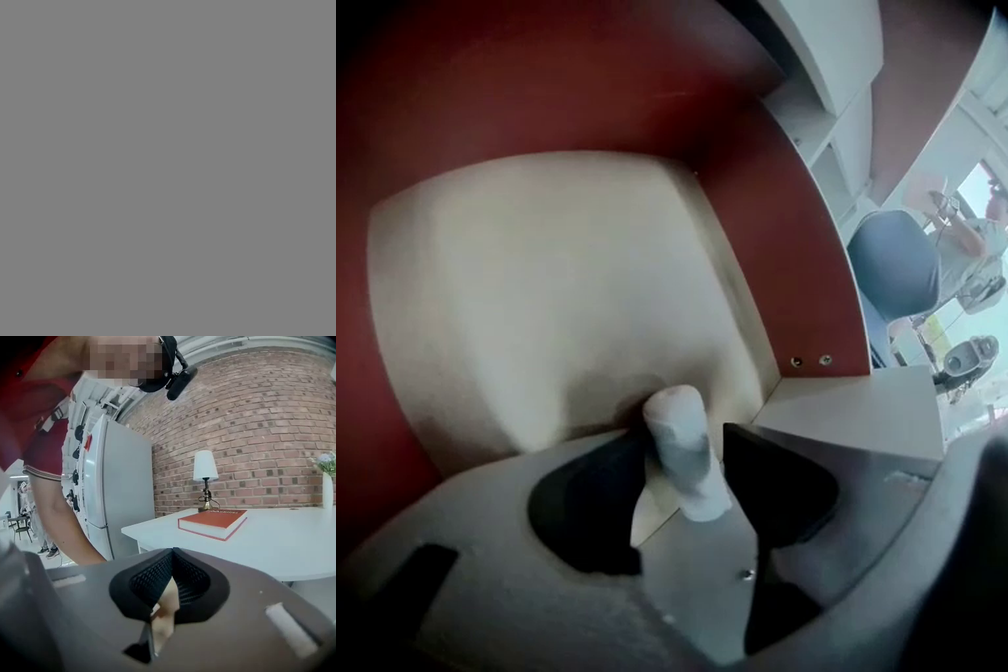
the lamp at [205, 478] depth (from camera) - 553 millimetres
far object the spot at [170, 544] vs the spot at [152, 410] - the spot at [152, 410]
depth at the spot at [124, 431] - 705 millimetres
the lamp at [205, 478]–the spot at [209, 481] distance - 195 millimetres
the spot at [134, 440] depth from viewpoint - 797 millimetres
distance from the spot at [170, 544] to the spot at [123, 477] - 685 millimetres
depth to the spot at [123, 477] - 743 millimetres
